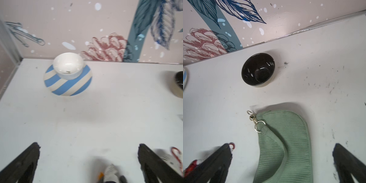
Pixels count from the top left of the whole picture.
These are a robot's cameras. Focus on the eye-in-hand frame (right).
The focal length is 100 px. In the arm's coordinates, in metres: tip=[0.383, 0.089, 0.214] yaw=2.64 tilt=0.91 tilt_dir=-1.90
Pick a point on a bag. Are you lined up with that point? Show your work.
Bag: pixel (286, 142)
Where the gripper would land if lowered straight down: (298, 143)
Gap right in the image: about -0.030 m
Gap up in the image: about 0.003 m
Image right, in the arm's axes = (cos(yaw), sin(yaw)) = (cos(2.64), sin(2.64)) = (-0.877, 0.481)
Image up, in the arm's axes = (-sin(yaw), cos(yaw)) = (-0.481, -0.877)
Move = gap right * image right + gap up * image up = -0.030 * (-0.877, 0.481) + 0.003 * (-0.481, -0.877) = (0.025, -0.017) m
Target = tip + move = (0.383, 0.089) + (0.025, -0.017) = (0.408, 0.072) m
Distance to move = sqrt(0.025^2 + (-0.017)^2) = 0.030 m
Lined up (within 0.02 m)? 0.030 >= 0.02, so no
